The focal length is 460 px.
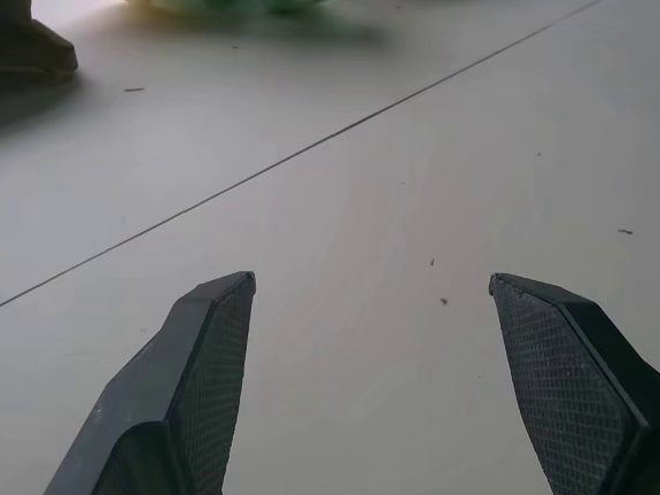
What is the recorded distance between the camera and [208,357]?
7.1cm

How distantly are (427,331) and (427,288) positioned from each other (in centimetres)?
2.2

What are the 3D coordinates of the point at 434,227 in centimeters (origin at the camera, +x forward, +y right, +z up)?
(21.5, 4.9, 0.9)

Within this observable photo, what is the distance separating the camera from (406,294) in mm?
186

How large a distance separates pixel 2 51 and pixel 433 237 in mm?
288

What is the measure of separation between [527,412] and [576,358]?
0.071 feet

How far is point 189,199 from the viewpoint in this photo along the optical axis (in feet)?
0.760

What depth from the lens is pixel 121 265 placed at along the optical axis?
0.201m

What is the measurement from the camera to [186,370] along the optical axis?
64mm

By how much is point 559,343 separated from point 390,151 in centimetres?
20.0

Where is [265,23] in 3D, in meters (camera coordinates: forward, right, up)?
(0.385, -0.055, 0.191)

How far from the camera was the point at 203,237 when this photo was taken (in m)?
0.212

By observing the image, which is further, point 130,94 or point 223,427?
point 130,94

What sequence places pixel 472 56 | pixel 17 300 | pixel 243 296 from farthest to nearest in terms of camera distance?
pixel 472 56
pixel 17 300
pixel 243 296

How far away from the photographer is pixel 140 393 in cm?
6.2

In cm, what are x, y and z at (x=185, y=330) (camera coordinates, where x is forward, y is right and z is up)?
(7.1, -2.3, -1.3)

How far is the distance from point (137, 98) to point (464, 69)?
235 mm

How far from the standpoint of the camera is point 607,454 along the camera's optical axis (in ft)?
0.202

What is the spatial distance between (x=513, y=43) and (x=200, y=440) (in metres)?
0.407

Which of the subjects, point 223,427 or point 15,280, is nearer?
point 223,427

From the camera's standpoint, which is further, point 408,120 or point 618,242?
point 408,120

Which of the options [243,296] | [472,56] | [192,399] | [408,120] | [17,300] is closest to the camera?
[192,399]

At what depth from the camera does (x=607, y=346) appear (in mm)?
68
